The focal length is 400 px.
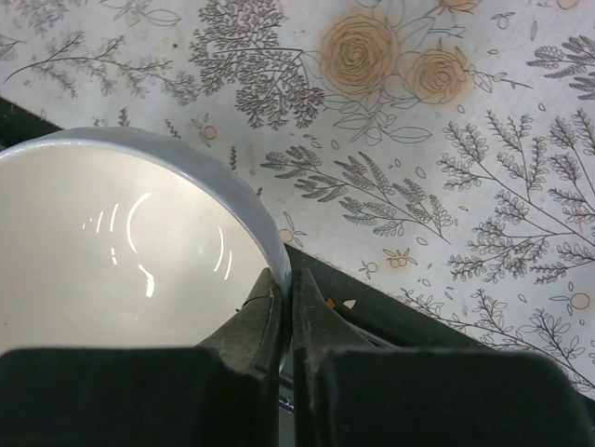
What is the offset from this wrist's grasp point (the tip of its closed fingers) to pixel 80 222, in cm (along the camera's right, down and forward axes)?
(-8.1, -2.1, 0.6)

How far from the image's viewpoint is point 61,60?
0.238 metres

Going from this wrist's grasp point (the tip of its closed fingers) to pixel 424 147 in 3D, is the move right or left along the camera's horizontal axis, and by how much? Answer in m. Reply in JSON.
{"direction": "right", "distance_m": 0.070}

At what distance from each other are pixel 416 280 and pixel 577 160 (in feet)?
0.325

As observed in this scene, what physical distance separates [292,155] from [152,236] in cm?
9.2

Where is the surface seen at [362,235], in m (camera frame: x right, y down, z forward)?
(0.036, 0.007, 0.225)

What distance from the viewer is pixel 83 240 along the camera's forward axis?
15.9cm

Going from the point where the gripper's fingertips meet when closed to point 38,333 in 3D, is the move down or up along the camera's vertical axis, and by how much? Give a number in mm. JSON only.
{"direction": "down", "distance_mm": 23}

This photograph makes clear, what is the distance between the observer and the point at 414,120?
209 mm

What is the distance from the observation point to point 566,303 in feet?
0.695

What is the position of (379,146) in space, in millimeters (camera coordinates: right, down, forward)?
(44, -41, 215)

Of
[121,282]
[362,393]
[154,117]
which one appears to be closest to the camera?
[362,393]

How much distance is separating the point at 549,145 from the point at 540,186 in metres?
0.020

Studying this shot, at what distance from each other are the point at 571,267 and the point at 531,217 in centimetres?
3.4

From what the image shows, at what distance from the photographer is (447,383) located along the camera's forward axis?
3.2cm

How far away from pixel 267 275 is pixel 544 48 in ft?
0.573

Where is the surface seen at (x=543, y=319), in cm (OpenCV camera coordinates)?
(13.2, 5.2, 21.6)

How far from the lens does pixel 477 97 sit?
20.2 centimetres

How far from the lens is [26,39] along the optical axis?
0.240 metres

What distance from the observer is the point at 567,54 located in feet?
0.629

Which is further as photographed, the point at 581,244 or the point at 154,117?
the point at 154,117

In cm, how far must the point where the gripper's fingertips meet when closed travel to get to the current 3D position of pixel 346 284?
9.1

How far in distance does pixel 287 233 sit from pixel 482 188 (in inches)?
4.21

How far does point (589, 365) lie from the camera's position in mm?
215

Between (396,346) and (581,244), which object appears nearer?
(581,244)

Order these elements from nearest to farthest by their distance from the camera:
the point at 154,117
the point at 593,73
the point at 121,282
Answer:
the point at 121,282 < the point at 593,73 < the point at 154,117

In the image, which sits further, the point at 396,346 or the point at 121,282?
the point at 396,346
